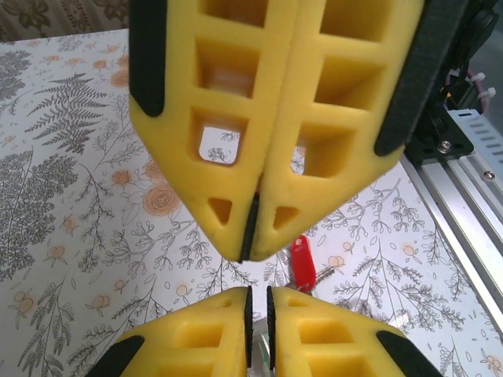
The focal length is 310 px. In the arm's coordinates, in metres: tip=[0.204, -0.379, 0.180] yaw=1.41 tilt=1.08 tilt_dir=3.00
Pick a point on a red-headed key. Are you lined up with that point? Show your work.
Red-headed key: pixel (303, 263)
Spot straight below the gripper: (260, 300)
Error right in the image: about 0.032 m
Error up in the image: about 0.072 m
Image right, in the arm's axes = (cos(yaw), sin(yaw)) = (cos(1.41), sin(1.41)) = (0.160, 0.987)
Image up, in the arm's axes = (-sin(yaw), cos(yaw)) = (-0.987, 0.160)
Move = error right * image right + error up * image up = 0.032 * (0.160, 0.987) + 0.072 * (-0.987, 0.160) = (-0.066, 0.043) m
Target = tip + move = (0.204, -0.379) + (-0.066, 0.043) = (0.138, -0.336) m
Length of the move = sqrt((-0.066)^2 + 0.043^2) = 0.079 m
Lined up (within 0.02 m)? 0.079 >= 0.02, so no
